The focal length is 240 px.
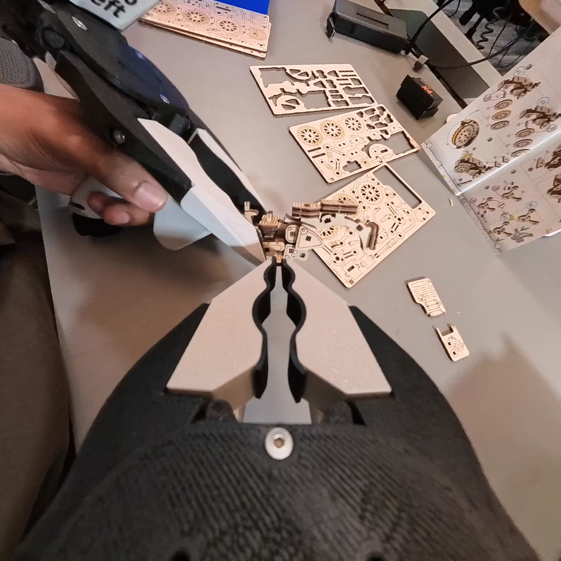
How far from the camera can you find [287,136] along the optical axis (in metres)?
0.285

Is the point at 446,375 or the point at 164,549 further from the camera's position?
the point at 446,375

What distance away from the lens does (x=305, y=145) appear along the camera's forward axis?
0.928 feet

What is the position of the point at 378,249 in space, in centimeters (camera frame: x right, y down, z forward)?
(10.4, -3.2, 25.0)

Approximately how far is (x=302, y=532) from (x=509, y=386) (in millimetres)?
292

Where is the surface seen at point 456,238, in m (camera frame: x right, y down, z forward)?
(0.210, -0.050, 0.281)

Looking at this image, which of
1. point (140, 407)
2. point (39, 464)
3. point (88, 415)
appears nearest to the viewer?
point (140, 407)

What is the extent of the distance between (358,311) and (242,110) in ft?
0.988

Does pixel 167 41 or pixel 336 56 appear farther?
pixel 336 56

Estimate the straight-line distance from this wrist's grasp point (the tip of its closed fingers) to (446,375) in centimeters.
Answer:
19.5

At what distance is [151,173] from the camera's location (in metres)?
0.123

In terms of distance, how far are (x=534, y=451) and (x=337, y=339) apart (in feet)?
0.902

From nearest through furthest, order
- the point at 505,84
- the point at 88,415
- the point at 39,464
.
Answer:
the point at 39,464, the point at 88,415, the point at 505,84

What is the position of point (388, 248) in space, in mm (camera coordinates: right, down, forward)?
(117, -34, 253)

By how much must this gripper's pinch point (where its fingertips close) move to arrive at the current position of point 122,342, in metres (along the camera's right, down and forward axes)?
(-0.118, 0.061, 0.023)

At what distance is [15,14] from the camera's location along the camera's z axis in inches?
4.65

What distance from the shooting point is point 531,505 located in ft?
0.627

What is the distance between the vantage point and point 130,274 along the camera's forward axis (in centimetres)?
19.3

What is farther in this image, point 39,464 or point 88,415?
point 88,415

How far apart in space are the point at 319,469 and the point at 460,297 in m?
0.277

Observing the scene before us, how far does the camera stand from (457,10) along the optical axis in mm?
1725

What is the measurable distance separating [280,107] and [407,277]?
25.9 centimetres

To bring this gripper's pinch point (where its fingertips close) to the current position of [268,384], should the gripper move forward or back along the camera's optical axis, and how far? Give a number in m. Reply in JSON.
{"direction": "forward", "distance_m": 0.033}

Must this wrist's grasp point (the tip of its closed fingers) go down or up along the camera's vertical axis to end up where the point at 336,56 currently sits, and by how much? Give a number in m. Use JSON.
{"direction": "up", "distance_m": 0.335}

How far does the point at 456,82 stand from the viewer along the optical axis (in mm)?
413

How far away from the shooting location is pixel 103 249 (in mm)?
196

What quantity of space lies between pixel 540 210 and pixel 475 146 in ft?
0.329
